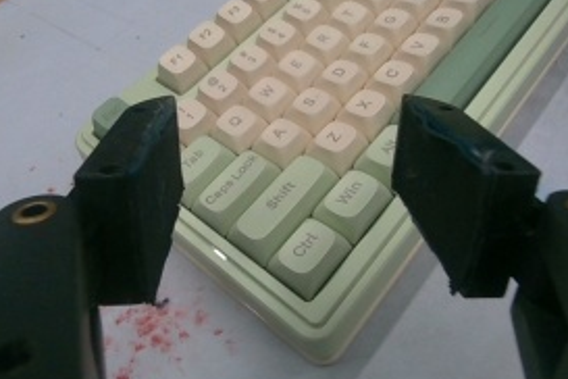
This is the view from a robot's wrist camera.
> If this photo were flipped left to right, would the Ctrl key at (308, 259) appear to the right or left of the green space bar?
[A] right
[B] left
A
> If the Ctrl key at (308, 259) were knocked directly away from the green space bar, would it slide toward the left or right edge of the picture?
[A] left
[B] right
A
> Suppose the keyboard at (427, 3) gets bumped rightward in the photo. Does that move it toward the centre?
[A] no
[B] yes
A
